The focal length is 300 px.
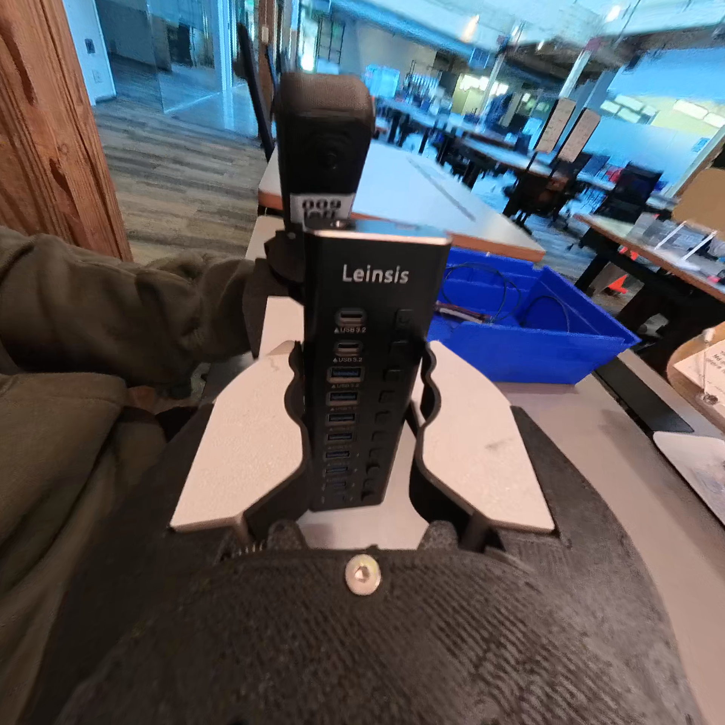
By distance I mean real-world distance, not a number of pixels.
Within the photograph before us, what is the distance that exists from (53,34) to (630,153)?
7227mm

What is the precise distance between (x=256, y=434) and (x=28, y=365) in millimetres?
299

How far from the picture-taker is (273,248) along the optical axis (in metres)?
0.190

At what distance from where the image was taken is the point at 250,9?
4.443 meters

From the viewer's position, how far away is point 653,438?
429 mm

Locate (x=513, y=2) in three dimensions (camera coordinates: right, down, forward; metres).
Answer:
(2.410, -5.757, 4.859)

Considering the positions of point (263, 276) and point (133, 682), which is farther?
point (263, 276)

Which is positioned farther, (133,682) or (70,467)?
(70,467)

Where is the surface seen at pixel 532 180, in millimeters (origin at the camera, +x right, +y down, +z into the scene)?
(1632, -1744, 2917)

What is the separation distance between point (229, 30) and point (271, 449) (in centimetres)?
681.7

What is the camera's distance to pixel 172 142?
10.786 ft

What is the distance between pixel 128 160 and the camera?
103.51 inches

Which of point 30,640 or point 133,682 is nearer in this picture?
point 133,682

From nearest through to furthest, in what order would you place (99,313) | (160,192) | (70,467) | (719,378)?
(70,467) < (99,313) < (719,378) < (160,192)

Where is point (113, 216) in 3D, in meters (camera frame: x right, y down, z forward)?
(-0.568, -0.332, 0.692)

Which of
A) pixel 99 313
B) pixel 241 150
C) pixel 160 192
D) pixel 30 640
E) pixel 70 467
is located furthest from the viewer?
pixel 241 150

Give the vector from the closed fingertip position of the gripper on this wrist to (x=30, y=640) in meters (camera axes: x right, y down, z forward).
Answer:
(-0.160, 0.142, 0.002)

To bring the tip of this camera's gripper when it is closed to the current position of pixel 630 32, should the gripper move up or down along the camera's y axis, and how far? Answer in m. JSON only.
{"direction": "up", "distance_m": 5.203}

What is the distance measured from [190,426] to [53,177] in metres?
0.756

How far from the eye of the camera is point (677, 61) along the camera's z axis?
462.9cm

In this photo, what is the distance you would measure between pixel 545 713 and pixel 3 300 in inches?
13.92

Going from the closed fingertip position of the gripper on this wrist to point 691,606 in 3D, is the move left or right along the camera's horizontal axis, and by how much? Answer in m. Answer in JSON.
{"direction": "right", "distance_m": 0.291}

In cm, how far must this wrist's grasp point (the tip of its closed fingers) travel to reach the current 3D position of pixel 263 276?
8.3

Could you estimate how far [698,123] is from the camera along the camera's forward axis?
4370 mm

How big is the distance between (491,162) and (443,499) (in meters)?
3.863

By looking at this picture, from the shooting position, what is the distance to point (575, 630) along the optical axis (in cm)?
4.4

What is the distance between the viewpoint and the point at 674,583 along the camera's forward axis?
0.920ft
